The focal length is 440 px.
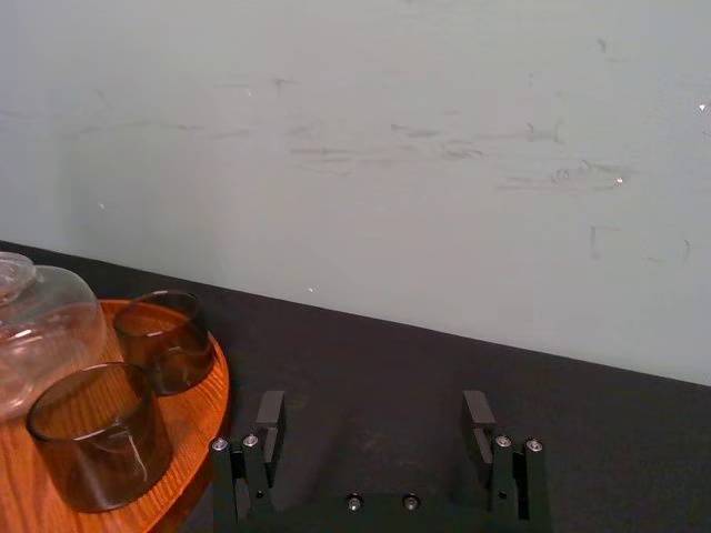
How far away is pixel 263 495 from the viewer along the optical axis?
0.141 m

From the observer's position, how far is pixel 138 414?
0.805 ft

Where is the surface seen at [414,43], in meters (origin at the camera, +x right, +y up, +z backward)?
(0.044, 0.177, -0.336)

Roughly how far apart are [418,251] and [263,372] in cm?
17.4

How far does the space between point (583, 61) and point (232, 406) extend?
355mm

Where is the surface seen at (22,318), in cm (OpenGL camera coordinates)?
(-23.9, -3.2, -30.9)

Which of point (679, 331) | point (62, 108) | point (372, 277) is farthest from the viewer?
point (62, 108)

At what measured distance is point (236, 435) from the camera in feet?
1.001

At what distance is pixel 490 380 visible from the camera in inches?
13.94

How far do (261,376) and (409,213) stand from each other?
191mm

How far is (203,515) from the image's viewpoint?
0.251 m

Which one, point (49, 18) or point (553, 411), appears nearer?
point (553, 411)

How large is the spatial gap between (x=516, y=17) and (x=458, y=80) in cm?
5.5

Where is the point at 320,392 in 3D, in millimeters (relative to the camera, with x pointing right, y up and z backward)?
(-29, -94, -344)

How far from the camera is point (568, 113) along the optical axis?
31.5cm

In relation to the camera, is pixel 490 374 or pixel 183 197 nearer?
pixel 490 374

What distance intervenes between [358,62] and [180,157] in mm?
227

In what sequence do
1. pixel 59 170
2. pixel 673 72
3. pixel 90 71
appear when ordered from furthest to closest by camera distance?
pixel 59 170
pixel 90 71
pixel 673 72

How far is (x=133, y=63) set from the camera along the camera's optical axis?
44.5 cm

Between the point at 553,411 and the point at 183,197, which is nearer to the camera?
the point at 553,411

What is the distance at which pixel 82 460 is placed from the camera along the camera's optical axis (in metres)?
0.233

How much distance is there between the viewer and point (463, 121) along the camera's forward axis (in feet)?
1.133

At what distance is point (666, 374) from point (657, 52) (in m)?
0.249
